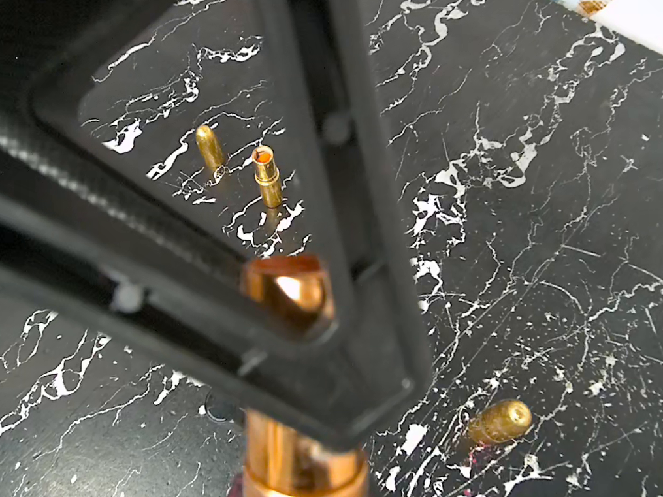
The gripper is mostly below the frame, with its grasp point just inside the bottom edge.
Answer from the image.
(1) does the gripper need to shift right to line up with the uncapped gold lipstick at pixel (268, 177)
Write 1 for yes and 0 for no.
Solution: 0
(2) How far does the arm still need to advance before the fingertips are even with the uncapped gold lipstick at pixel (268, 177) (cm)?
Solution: 26.8cm forward.
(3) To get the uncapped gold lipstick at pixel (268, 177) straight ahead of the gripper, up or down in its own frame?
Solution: Down.
